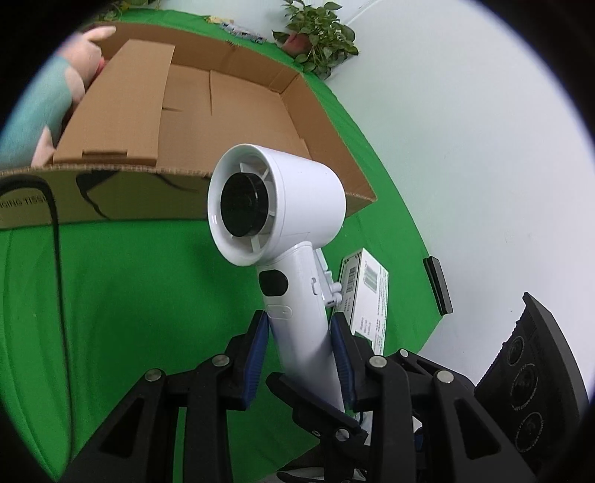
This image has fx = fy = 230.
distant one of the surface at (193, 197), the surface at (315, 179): surface at (193, 197)
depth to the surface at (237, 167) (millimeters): 108
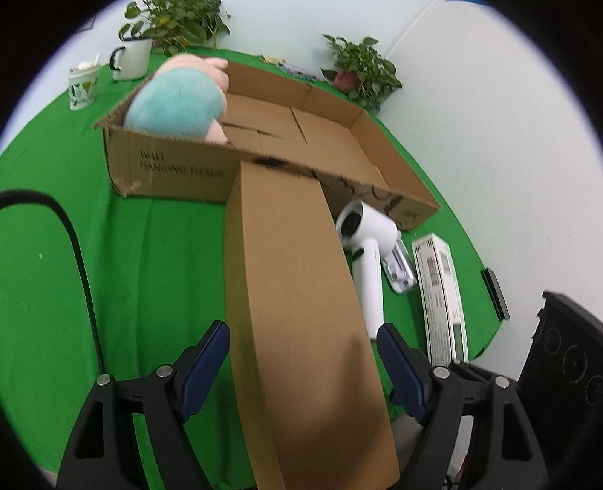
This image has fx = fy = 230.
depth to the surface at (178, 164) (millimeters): 166
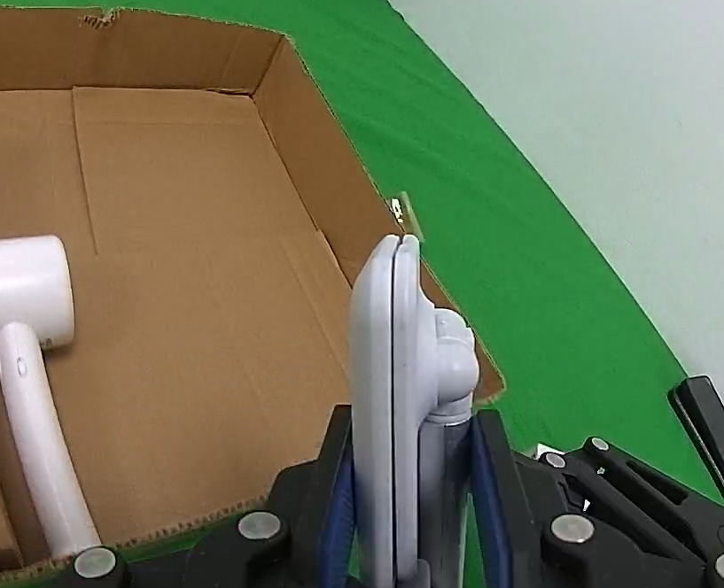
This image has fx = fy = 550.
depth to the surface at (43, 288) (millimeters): 235
